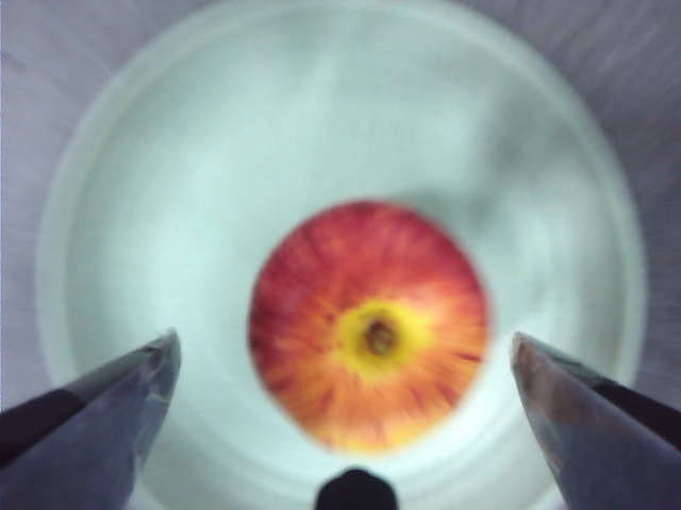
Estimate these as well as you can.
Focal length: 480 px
Measured from the fingertips, the apple located at [368, 324] is seventeen millimetres away.
